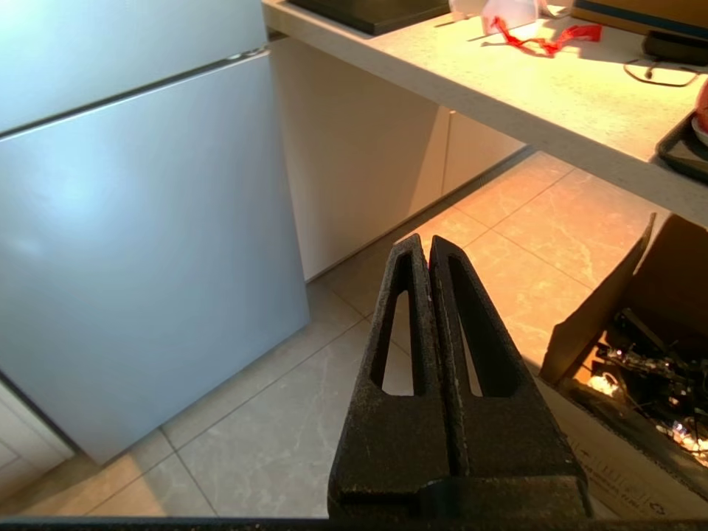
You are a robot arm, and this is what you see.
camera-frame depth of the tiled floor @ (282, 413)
116.3 cm
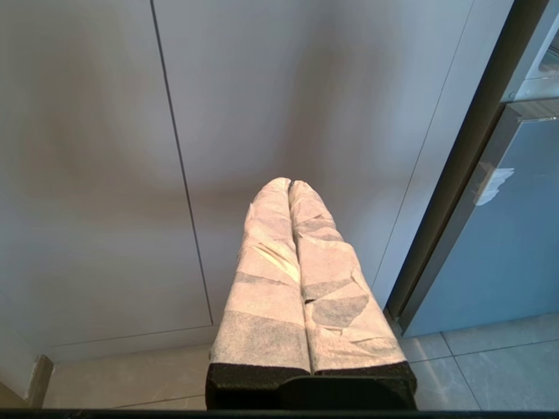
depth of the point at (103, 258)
72.9 cm
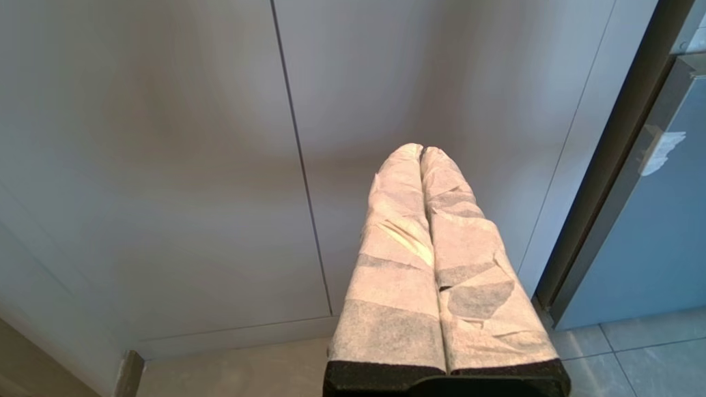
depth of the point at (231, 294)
91.0 cm
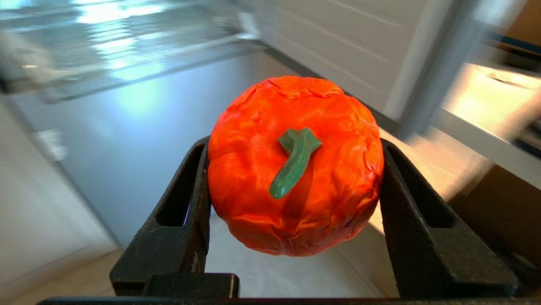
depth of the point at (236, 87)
82.9 cm
